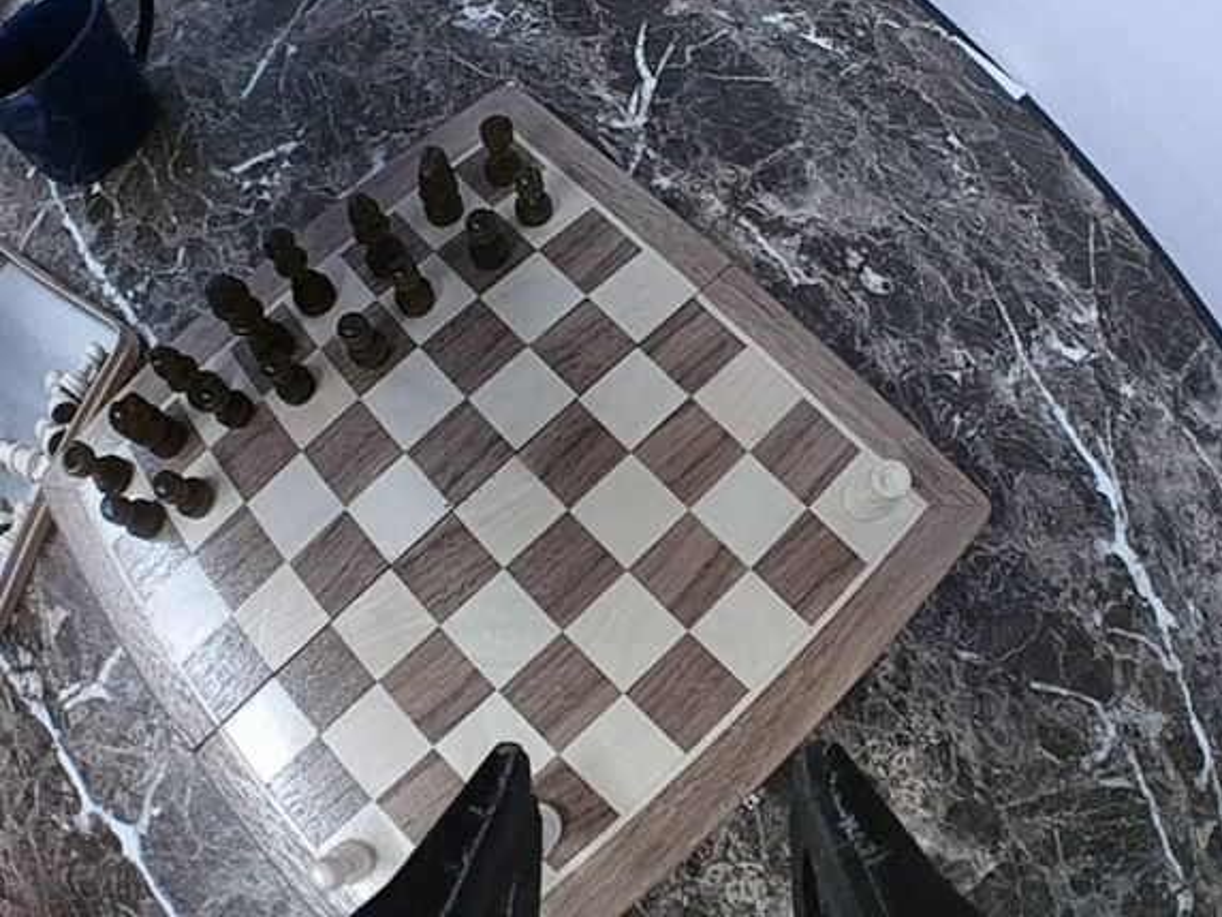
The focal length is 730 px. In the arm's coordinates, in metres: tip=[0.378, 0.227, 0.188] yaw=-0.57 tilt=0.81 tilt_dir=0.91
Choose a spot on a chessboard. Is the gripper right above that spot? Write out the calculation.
Chessboard: pixel (562, 533)
Where the gripper would land: (626, 713)
Error right in the image ≈ -0.023 m
Error up in the image ≈ 0.062 m
Image right, in the arm's axes = (cos(yaw), sin(yaw)) = (cos(-0.57), sin(-0.57)) = (0.842, -0.540)
Image up, in the arm's axes = (-sin(yaw), cos(yaw)) = (0.540, 0.842)
Move = error right × image right + error up × image up = -0.023 × (0.842, -0.540) + 0.062 × (0.540, 0.842) = (0.014, 0.065) m
Target = tip + move = (0.378, 0.227) + (0.014, 0.065) = (0.392, 0.292) m
Length of the move = √(0.014² + 0.065²) = 0.066 m
Lined up (within 0.02 m)? 0.066 ≥ 0.02, so no
